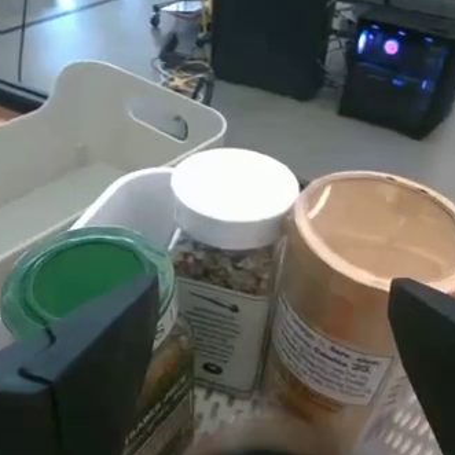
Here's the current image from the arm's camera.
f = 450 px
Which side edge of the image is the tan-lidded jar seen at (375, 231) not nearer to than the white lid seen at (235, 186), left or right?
left
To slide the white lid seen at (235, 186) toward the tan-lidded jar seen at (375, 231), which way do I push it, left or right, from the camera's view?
right
